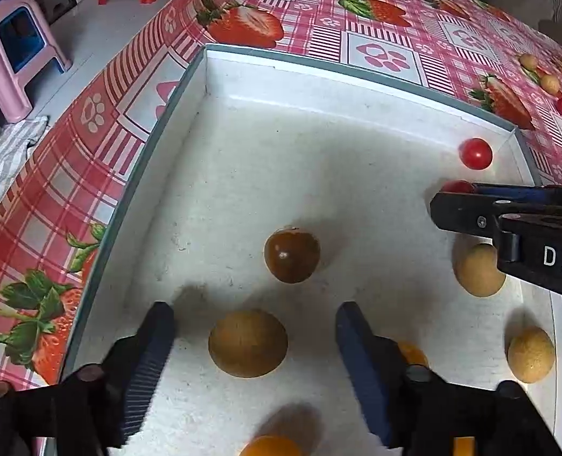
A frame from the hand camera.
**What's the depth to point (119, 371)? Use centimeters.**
about 7 cm

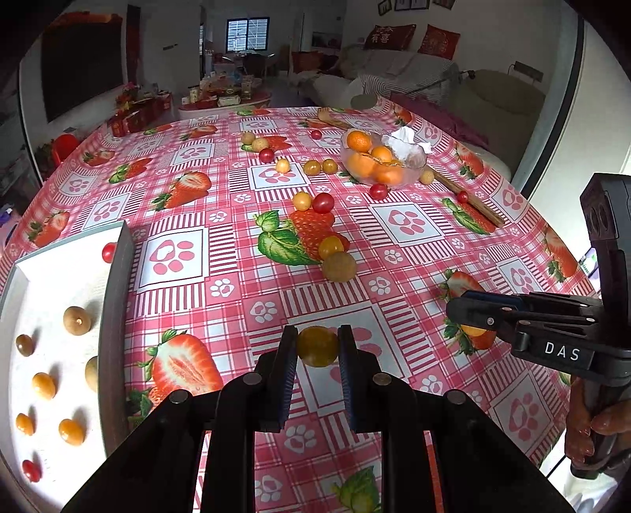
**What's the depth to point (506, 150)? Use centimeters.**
about 79 cm

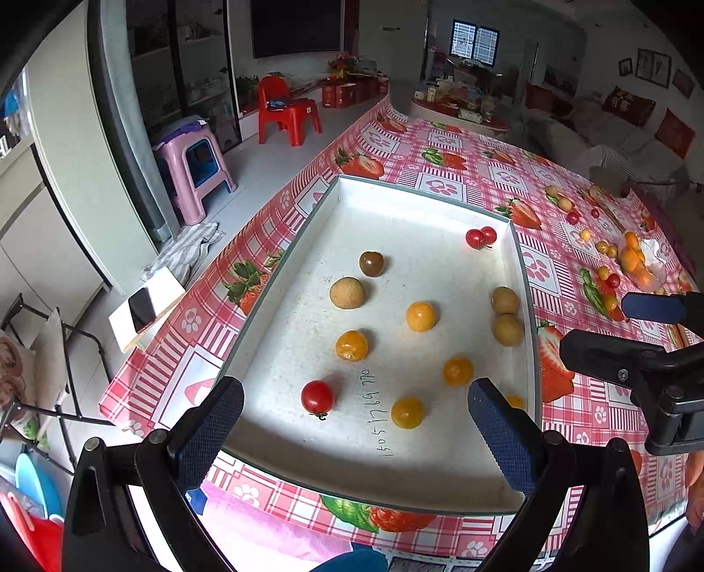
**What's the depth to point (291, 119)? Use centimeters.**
about 156 cm

